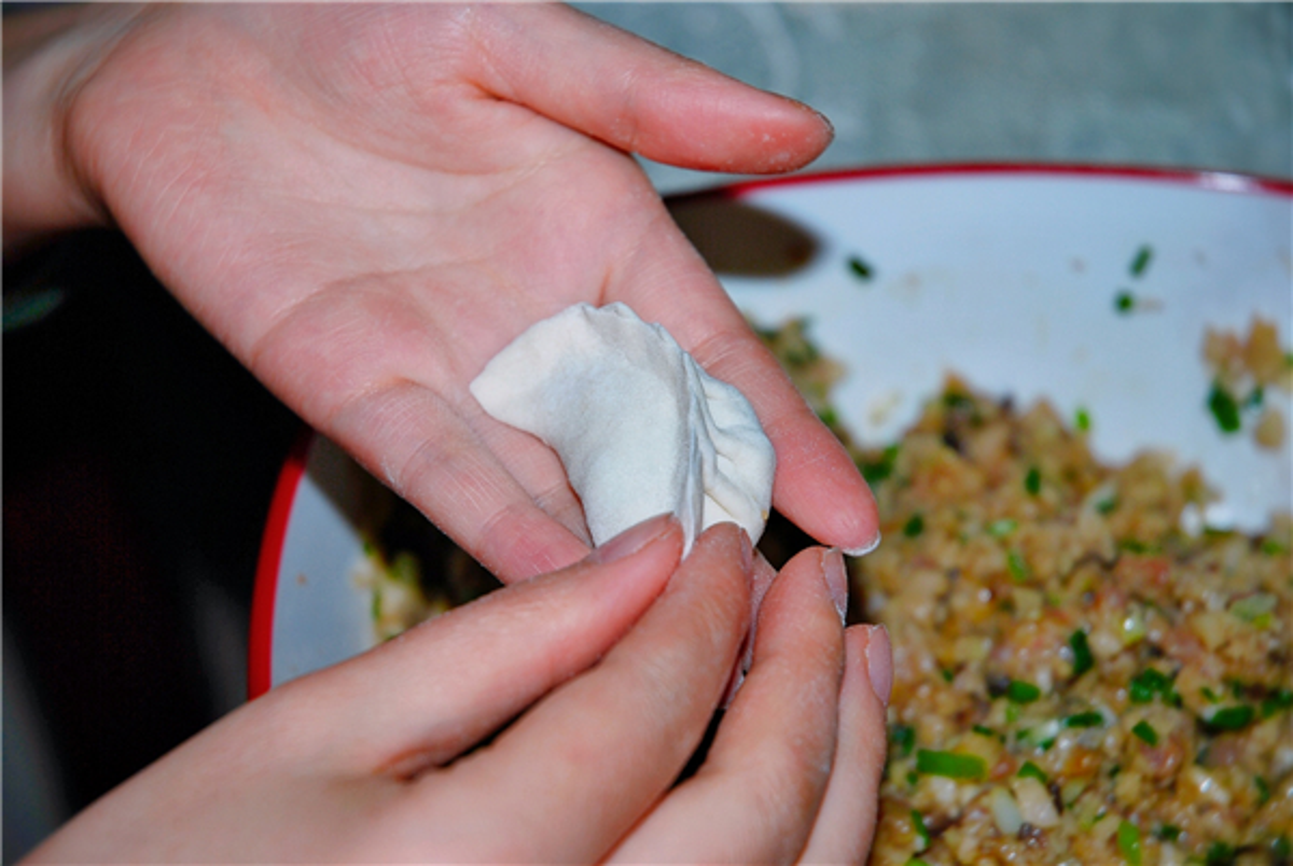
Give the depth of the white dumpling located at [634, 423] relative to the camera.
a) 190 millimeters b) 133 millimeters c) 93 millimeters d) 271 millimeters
d)
